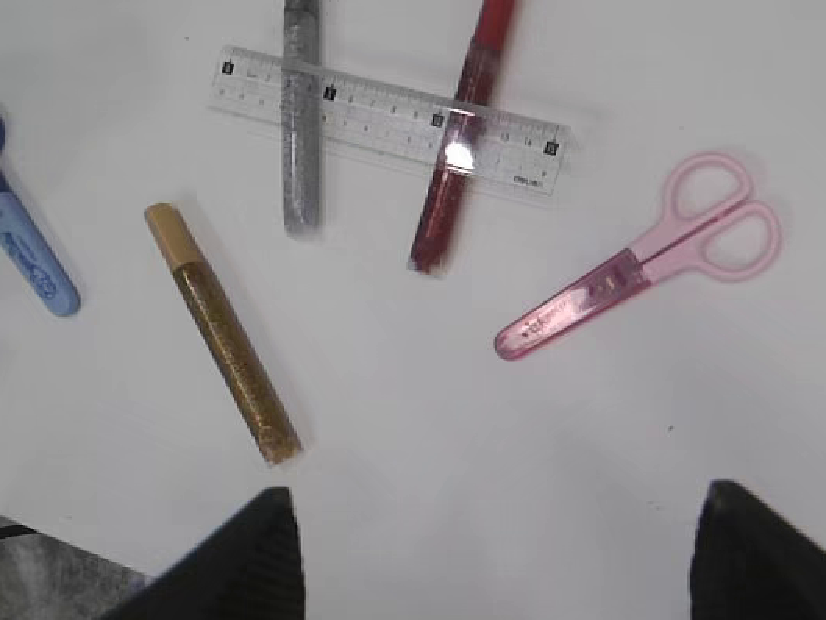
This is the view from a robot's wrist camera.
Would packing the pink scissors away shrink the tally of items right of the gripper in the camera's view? yes
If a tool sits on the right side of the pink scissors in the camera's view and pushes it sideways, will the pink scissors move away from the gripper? no
